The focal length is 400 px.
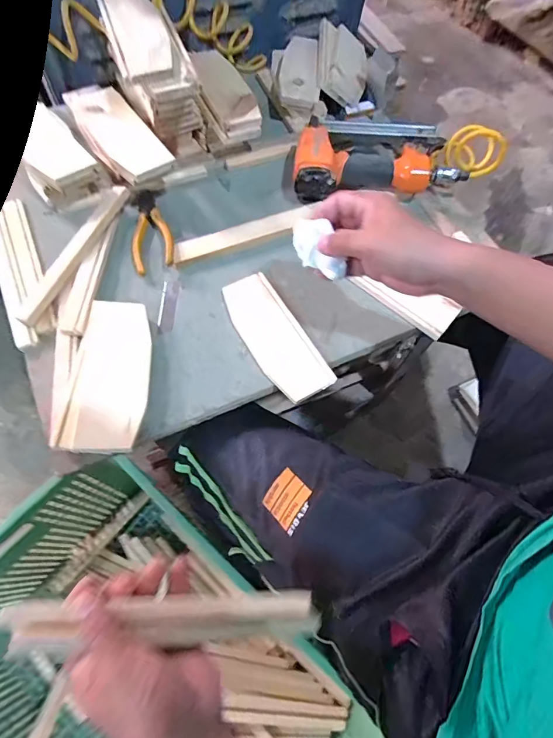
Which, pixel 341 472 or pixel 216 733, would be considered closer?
pixel 216 733

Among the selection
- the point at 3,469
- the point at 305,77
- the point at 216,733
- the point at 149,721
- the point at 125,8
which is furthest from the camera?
the point at 3,469

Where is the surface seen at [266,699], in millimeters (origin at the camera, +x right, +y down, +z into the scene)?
(-16, 561, 683)

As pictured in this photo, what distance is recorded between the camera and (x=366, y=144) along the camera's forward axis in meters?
0.655

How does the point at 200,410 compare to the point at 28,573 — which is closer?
the point at 200,410

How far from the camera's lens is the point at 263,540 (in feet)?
1.404

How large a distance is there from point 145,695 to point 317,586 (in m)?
0.174

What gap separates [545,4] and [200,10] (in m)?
1.431

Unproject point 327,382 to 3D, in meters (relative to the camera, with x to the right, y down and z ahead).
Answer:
(0.062, 0.016, 0.485)

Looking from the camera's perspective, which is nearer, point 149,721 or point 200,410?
point 149,721

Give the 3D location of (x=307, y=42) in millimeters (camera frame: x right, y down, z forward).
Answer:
(56, -597, 739)

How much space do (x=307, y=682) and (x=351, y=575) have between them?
1.595 ft

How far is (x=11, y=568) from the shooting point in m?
0.650

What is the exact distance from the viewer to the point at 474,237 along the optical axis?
2.021 feet

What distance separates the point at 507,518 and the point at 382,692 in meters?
0.193

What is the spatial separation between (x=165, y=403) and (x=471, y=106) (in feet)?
5.850

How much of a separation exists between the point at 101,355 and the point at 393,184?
0.484m

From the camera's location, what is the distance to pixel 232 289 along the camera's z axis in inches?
21.13

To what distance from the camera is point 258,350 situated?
1.651 ft

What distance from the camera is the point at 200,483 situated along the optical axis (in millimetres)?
506

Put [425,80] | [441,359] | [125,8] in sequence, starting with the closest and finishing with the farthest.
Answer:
[125,8] → [441,359] → [425,80]

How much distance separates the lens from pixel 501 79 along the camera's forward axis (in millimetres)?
1736

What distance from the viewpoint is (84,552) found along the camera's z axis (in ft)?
2.542
